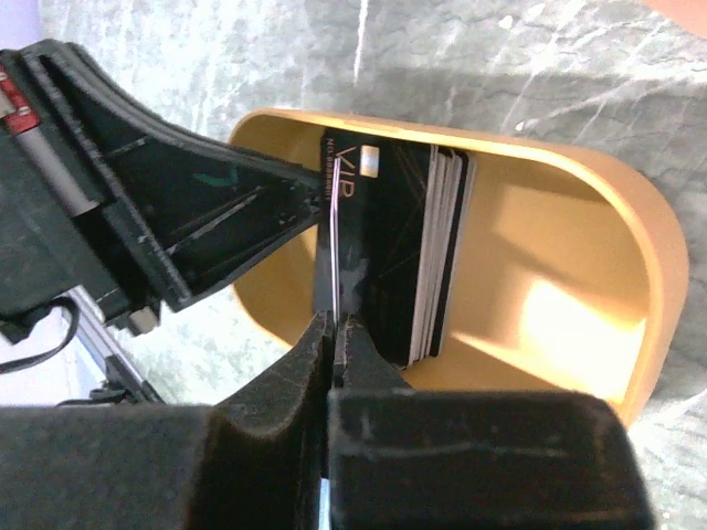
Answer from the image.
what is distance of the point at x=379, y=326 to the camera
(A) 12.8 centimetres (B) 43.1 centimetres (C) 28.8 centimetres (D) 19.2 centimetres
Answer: (D) 19.2 centimetres
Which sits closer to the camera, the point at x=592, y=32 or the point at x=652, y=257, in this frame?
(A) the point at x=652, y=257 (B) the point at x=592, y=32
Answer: (A) the point at x=652, y=257
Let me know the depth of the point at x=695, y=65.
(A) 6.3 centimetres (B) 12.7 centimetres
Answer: (B) 12.7 centimetres
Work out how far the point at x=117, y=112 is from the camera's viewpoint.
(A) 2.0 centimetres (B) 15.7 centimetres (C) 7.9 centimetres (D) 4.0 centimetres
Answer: (B) 15.7 centimetres
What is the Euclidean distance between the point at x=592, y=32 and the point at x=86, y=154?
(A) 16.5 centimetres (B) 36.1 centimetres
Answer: (A) 16.5 centimetres
